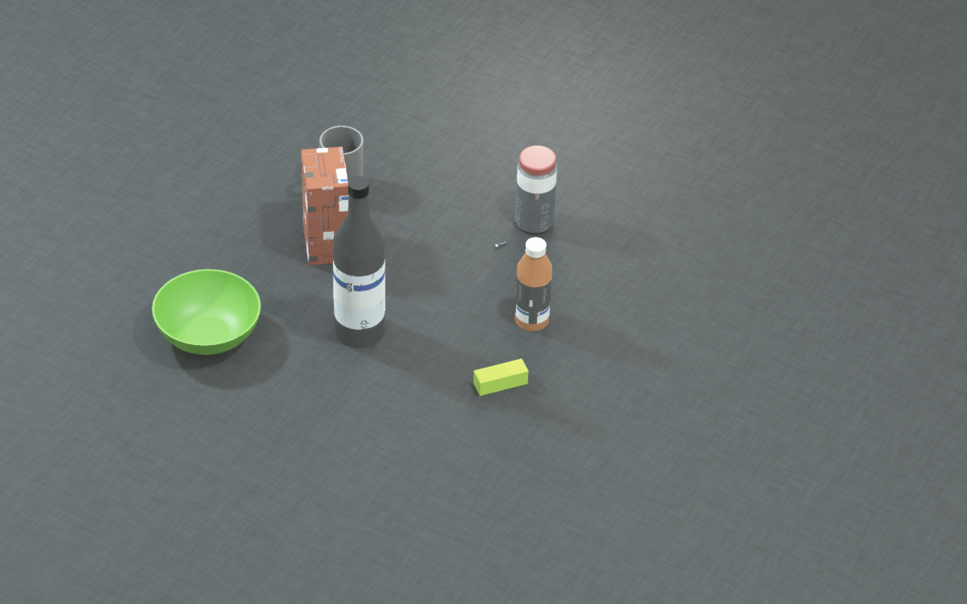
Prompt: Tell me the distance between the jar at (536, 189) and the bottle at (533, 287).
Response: About 0.21m

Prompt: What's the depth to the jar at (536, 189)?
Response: About 4.39m

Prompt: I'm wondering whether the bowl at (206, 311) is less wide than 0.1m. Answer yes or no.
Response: No

